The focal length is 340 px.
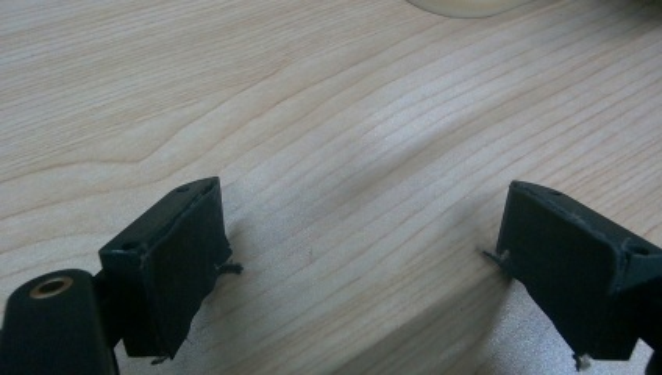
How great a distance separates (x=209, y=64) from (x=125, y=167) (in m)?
0.052

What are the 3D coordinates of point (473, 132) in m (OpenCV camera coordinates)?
(0.051, -0.020, 0.121)

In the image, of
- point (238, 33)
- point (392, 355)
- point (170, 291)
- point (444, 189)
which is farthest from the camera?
point (238, 33)

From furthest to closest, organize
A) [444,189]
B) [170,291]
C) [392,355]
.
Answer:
[444,189] > [392,355] > [170,291]

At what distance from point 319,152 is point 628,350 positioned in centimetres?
9.1

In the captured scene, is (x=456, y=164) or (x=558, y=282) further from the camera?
(x=456, y=164)

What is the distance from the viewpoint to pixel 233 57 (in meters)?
0.137

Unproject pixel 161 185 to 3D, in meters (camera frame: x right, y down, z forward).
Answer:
(-0.056, -0.001, 0.112)

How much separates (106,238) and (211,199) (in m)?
0.048

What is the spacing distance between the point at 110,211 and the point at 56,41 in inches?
3.51

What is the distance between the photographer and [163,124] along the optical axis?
122 millimetres

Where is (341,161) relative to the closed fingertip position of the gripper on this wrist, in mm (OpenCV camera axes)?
(-6, -16, 2)

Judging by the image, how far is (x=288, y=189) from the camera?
11.1 cm

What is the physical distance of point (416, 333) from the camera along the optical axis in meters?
0.092

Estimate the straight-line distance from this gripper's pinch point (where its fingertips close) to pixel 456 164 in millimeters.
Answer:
36

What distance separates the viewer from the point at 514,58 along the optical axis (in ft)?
0.452

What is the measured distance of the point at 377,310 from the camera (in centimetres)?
9.4

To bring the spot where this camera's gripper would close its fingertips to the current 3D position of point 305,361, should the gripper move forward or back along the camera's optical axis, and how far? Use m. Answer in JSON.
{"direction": "back", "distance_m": 0.025}

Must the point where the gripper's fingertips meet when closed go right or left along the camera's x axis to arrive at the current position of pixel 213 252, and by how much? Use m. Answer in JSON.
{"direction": "left", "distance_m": 0.038}

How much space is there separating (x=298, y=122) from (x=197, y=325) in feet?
0.239

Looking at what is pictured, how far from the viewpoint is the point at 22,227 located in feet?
0.345

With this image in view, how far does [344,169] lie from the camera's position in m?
0.114

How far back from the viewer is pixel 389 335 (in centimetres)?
9.2

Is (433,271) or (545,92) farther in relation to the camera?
(545,92)

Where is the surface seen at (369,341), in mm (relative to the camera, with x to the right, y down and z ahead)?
(10, 41, 91)

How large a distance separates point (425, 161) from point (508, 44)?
7.1 cm

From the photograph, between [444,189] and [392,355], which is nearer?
[392,355]
